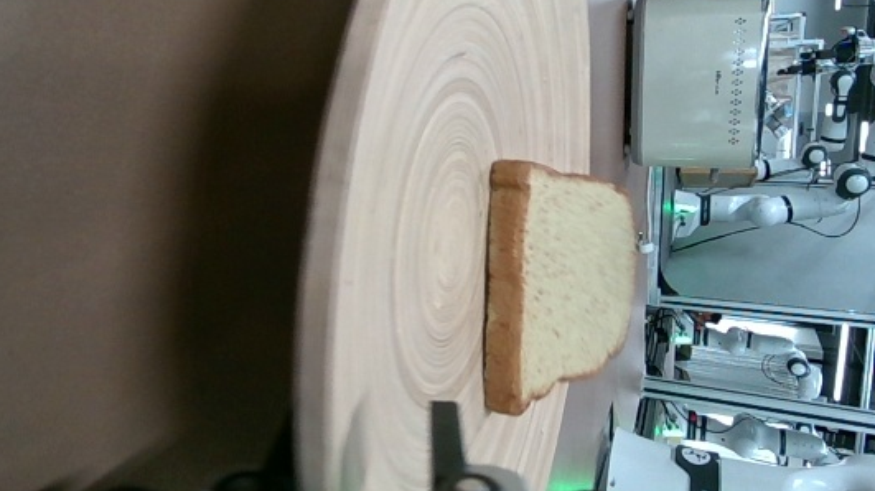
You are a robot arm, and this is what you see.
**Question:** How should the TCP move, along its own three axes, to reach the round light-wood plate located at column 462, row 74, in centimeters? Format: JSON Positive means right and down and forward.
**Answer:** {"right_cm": 2.7, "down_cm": -10.1, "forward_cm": 8.5}

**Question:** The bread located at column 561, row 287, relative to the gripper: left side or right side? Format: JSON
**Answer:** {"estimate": "right"}

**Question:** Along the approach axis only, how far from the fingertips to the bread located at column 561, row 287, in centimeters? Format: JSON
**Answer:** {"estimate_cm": 15.0}

